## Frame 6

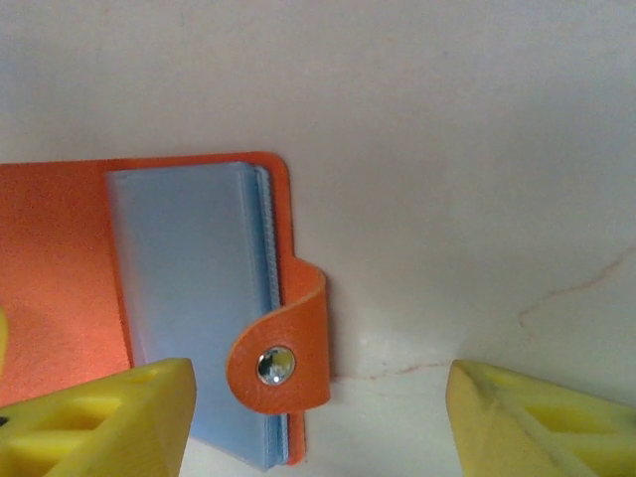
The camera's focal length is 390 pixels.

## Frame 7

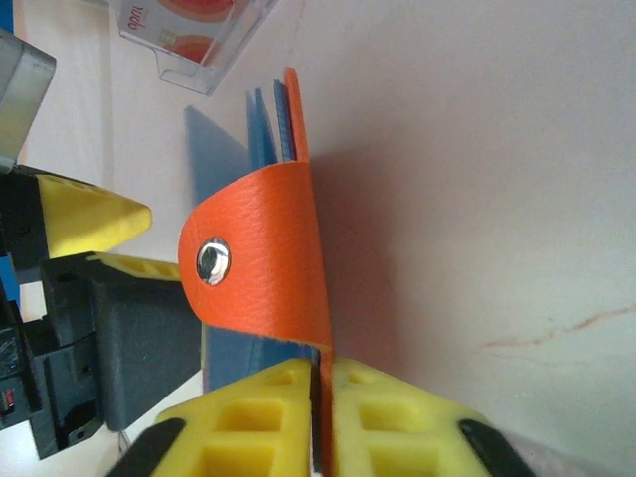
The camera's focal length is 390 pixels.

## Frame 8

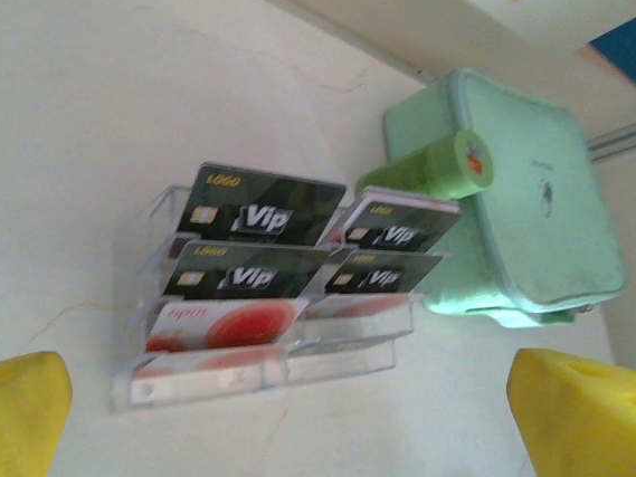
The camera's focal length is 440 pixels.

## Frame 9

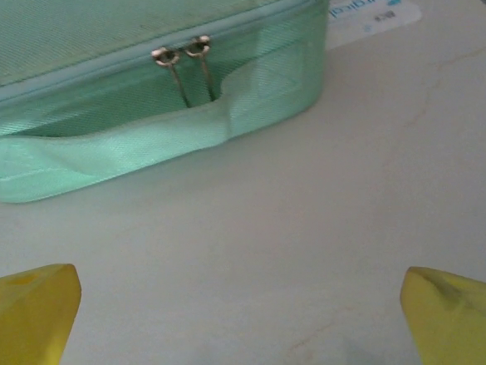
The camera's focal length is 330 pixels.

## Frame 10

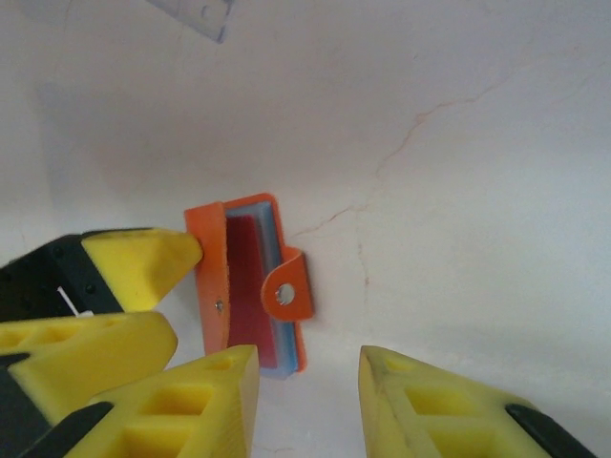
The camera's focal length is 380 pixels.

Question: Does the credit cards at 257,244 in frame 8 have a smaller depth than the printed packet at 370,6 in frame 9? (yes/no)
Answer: yes

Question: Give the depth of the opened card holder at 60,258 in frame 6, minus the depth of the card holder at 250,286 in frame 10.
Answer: -0.072 m

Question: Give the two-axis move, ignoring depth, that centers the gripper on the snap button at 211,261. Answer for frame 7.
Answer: 0.024 m to the left and 0.031 m up

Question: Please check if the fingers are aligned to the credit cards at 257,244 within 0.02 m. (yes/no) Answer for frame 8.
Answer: no

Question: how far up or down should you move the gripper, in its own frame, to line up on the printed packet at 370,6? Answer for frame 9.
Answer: 0.069 m up

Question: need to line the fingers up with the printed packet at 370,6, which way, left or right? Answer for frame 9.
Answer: right

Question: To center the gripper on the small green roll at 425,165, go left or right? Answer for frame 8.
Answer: right

